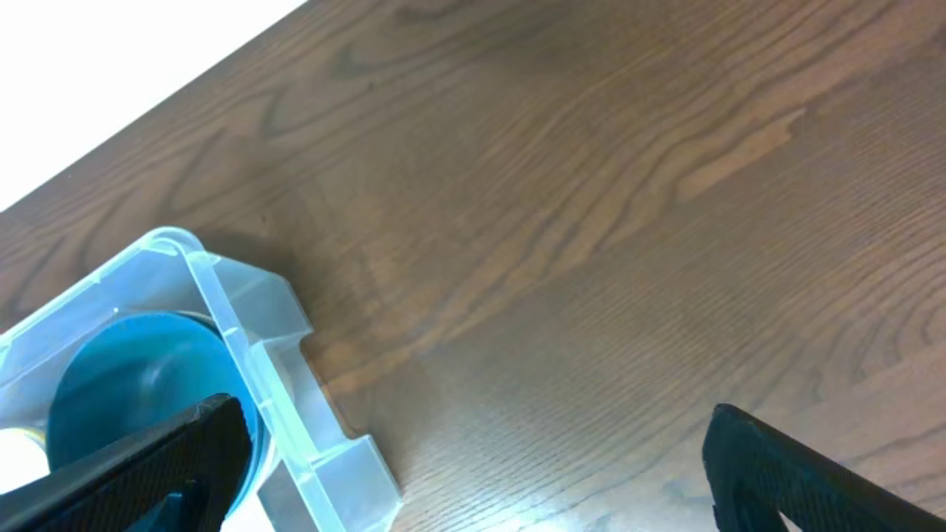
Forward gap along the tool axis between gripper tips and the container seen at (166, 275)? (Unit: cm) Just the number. 22.8
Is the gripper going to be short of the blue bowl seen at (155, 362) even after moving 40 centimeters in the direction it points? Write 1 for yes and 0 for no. 0
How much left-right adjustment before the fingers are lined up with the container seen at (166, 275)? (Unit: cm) left 21.4
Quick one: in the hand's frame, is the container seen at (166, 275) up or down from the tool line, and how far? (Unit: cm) down 7.5
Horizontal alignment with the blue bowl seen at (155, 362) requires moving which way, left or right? left
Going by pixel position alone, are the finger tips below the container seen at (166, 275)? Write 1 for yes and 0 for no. 1
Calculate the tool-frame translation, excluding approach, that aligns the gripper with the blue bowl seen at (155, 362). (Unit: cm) left 25.3 / down 16.0
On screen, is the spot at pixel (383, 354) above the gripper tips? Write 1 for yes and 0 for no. 1
